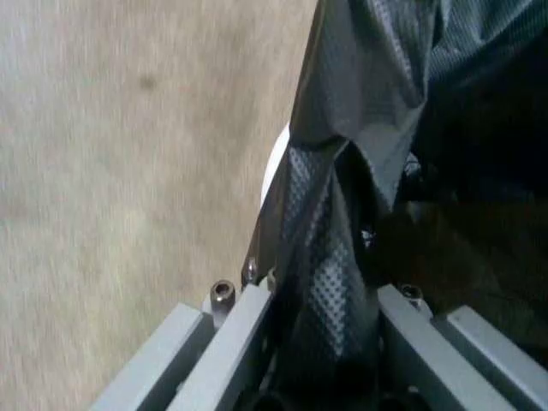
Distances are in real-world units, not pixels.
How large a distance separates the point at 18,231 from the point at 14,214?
15mm

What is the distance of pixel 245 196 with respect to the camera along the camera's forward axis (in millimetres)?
484

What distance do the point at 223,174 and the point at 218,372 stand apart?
403 millimetres

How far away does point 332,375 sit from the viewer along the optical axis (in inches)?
2.90

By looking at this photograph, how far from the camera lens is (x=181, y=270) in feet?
1.409

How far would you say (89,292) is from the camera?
360 mm

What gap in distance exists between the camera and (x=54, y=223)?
0.330 meters

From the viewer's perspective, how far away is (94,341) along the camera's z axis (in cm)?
36.9

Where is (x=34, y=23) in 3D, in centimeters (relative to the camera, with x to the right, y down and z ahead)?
(-25.9, -15.0, 30.2)

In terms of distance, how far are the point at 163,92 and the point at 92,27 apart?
0.095 m

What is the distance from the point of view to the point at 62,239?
33.6 centimetres

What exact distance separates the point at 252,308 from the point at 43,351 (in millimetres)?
391

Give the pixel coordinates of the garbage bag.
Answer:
(342, 197)

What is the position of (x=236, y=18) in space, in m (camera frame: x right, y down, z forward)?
(-0.055, -0.226, 0.443)

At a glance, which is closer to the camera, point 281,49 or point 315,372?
point 315,372

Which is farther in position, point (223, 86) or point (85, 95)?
point (223, 86)

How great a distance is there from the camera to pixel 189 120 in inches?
16.31
